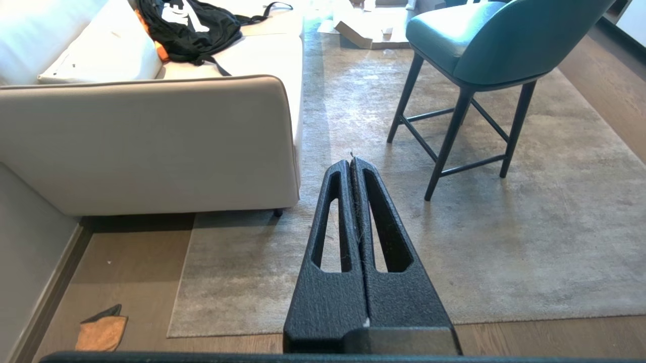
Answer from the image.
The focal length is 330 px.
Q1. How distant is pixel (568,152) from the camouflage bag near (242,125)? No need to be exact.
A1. I can't see the camouflage bag here.

Q2. Along the viewing direction, how far away is the mustard-orange suede-like cloth? No need to be exact.
A2. 1.1 m.

Q3. Looking at this photo, what's the depth of pixel (334,23)? No need to be exact.
A3. 2.1 m.

Q4. Find a brown wood-grain plank floor. Give the pixel, then the depth in metres.
A4. (137,261), 1.2 m

